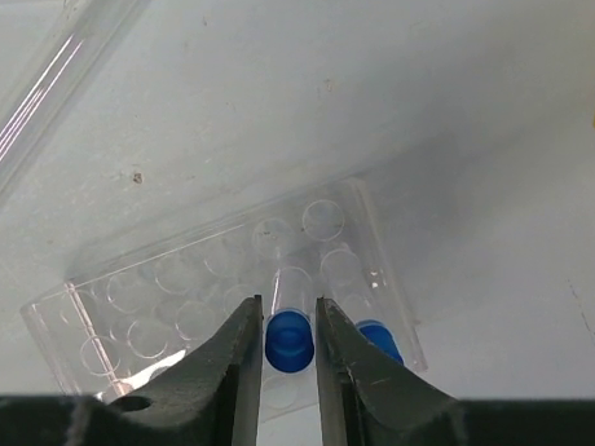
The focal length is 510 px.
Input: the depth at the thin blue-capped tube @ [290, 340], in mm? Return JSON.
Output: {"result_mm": 127}
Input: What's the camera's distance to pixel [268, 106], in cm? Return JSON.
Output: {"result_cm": 20.6}
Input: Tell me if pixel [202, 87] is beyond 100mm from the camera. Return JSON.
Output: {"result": true}
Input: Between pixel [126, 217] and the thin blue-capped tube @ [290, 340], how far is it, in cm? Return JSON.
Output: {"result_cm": 11.3}
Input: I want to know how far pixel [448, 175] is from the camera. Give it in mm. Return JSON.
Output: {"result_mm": 212}
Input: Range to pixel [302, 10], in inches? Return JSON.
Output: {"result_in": 7.9}
